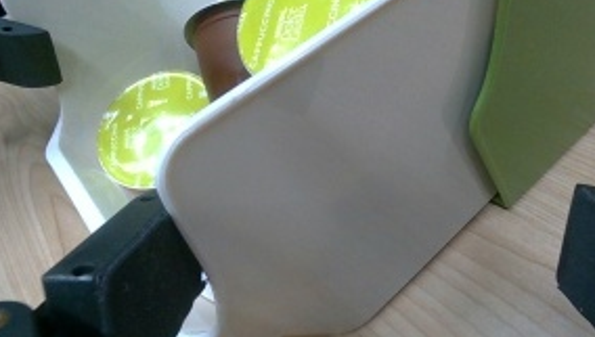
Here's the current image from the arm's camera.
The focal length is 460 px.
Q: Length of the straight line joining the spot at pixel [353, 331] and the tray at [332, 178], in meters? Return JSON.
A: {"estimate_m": 0.089}
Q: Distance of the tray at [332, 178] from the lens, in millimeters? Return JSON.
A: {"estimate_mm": 95}
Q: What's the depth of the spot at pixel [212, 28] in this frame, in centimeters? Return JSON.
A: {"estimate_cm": 16.8}
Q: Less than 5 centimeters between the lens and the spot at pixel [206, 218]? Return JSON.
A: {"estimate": false}
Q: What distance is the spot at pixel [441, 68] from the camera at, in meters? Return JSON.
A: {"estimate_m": 0.115}
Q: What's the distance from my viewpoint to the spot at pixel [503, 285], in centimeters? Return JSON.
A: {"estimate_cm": 15.9}
